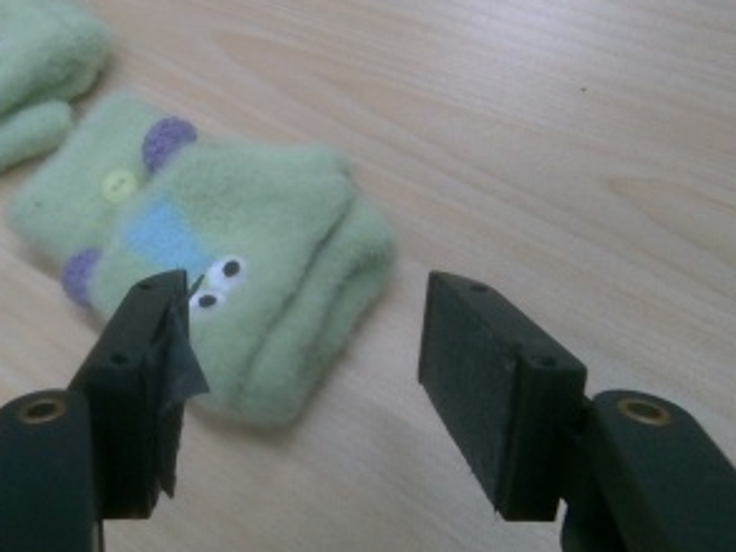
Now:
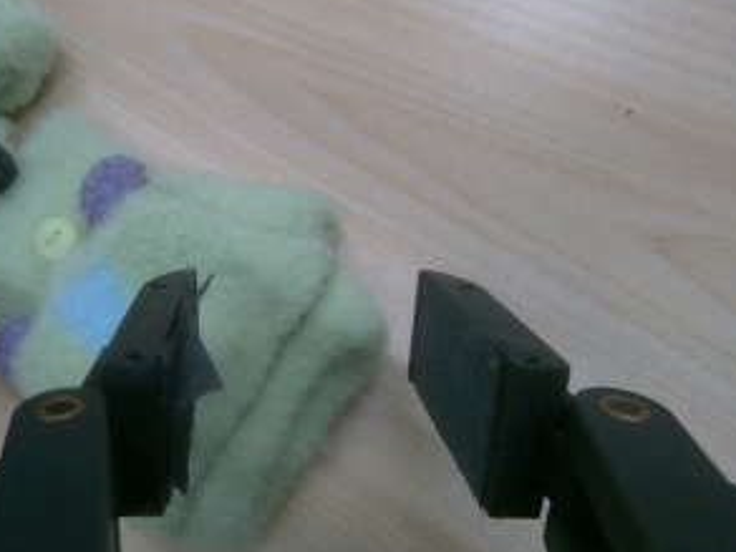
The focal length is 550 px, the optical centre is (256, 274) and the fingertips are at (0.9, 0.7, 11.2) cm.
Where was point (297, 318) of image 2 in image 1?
[327, 230]
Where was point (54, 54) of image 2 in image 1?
[106, 53]
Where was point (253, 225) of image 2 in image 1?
[286, 169]
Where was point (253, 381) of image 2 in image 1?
[294, 276]
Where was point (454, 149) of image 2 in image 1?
[443, 120]
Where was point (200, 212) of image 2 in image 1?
[242, 160]
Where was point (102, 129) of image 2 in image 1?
[152, 106]
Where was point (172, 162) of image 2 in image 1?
[210, 133]
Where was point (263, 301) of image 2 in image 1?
[298, 218]
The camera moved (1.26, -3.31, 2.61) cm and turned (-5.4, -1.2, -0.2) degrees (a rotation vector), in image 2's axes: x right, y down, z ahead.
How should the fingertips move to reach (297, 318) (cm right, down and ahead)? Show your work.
Same point in image 1: (327, 230)
Lens distortion: small
With the camera's turn undone = (327, 230) rotated by (5.4, 1.2, 0.2) degrees = (340, 177)
Shift in y = 177 - 318 = -141 px
Pixels from centre = 177 - 274 = -97 px
Depth = (focal length * move down - pixels from centre * move ahead) / shift = (550 * (-3.31) - (-97) * 2.61) / (-141) = (-1820.5 - (-253.17)) / (-141) = -1567.33 / (-141) = 11.1 cm
Right of the camera = (x - centre x) * depth / focal length = (297 - 256) * 11.1 / 550 = 0.8 cm
Down from the camera = (y - centre y) * depth / focal length = (318 - 274) * 11.1 / 550 = 0.9 cm
From the fingertips = (right, down, depth) - fingertips = (0.8, 0.9, 11.1) - (0.9, 0.7, 11.2) = (-0.1, 0.2, -0.1) cm
Between the fingers? yes
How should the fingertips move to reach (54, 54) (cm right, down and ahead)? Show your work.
Same point in image 1: (106, 53)
Lens distortion: small
With the camera's turn undone = (106, 53) rotated by (5.4, 1.2, 0.2) degrees = (113, -9)
Shift in y = -9 - 54 = -63 px
Pixels from centre = -9 - 274 = -283 px
Depth = (focal length * move down - pixels from centre * move ahead) / shift = (550 * (-3.31) - (-283) * 2.61) / (-63) = (-1820.5 - (-738.63)) / (-63) = -1081.87 / (-63) = 17.2 cm
Right of the camera = (x - centre x) * depth / focal length = (54 - 256) * 17.2 / 550 = -6.3 cm
Down from the camera = (y - centre y) * depth / focal length = (54 - 274) * 17.2 / 550 = -6.9 cm
From the fingertips = (right, down, depth) - fingertips = (-6.3, -6.9, 17.2) - (0.9, 0.7, 11.2) = (-7.2, -7.6, 6.0) cm
Between the fingers? no
